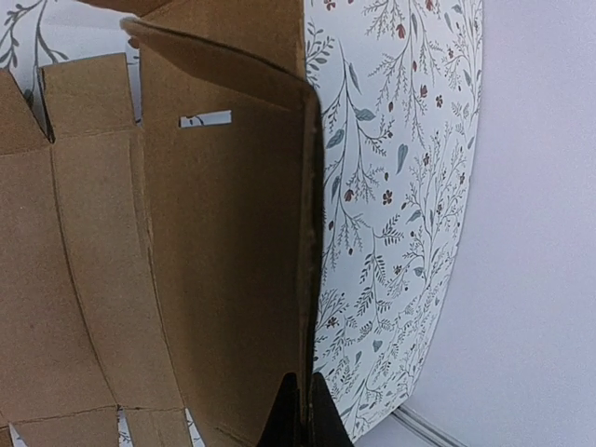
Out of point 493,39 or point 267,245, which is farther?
point 493,39

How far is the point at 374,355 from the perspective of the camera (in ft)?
1.373

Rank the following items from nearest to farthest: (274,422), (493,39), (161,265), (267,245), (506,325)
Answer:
(274,422), (267,245), (161,265), (493,39), (506,325)

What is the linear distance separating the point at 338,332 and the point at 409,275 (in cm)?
13.3

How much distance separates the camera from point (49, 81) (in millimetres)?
112

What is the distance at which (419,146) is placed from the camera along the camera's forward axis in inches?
13.13

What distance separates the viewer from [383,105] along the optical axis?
27.7 centimetres

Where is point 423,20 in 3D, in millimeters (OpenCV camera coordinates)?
(135, -220, 280)

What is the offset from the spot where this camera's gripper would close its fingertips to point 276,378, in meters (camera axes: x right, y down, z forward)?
(-0.012, 0.017, 0.036)

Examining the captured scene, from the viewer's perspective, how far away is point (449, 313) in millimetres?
529

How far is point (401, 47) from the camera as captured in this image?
271 mm

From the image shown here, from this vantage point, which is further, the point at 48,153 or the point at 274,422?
the point at 48,153

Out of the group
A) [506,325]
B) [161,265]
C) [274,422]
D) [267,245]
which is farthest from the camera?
[506,325]

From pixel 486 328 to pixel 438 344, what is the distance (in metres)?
0.116

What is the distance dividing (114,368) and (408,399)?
67.3 cm

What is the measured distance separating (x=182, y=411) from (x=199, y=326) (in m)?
0.091

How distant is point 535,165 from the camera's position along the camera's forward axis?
14.57 inches

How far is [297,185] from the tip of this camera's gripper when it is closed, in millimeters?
64

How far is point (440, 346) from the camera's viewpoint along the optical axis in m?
0.551

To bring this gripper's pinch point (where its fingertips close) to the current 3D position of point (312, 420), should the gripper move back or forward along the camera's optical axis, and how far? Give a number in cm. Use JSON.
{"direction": "back", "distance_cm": 2.7}

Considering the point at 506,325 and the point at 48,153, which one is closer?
the point at 48,153

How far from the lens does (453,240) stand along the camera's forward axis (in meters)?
0.476

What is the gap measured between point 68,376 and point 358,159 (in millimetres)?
277

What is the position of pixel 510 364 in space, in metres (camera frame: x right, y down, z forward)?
(0.370, 0.250, 0.432)

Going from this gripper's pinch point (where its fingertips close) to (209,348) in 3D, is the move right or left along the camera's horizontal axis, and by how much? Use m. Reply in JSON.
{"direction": "left", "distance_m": 0.051}

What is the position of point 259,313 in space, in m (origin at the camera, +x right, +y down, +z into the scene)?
(-0.017, 0.039, 0.130)

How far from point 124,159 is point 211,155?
5.4 centimetres
